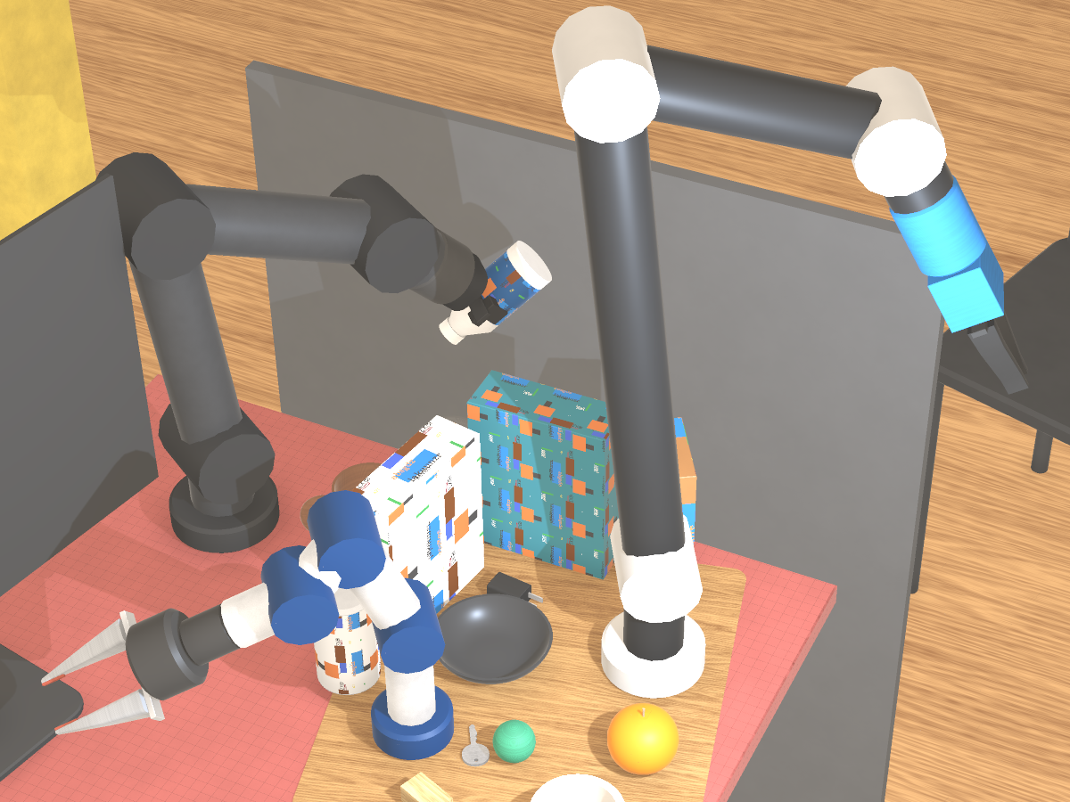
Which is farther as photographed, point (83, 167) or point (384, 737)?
point (83, 167)

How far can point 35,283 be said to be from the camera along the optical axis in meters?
2.181

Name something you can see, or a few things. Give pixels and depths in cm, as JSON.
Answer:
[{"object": "ball", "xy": [514, 741], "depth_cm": 227.8}, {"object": "box", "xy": [432, 508], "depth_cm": 237.7}]

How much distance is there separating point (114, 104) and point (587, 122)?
3.002 m

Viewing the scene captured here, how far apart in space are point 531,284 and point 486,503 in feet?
0.858

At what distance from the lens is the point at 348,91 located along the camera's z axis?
9.086ft

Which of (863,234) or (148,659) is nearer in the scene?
(148,659)

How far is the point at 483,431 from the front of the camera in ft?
8.045

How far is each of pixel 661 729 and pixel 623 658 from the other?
0.419ft

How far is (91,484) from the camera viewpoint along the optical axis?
7.758 feet

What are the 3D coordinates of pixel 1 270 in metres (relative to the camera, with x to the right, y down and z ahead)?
(-0.492, -0.121, 2.136)

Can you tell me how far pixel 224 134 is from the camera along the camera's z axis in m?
4.677

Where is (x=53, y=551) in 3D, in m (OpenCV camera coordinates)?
(-0.490, 0.153, 2.355)

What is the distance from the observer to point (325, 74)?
4852 millimetres

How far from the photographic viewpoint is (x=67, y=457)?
231.7cm

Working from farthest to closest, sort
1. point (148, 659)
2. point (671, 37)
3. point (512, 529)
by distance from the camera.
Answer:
point (671, 37)
point (512, 529)
point (148, 659)

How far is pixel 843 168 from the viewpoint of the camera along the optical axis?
4.552 metres

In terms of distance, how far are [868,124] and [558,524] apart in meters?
0.650
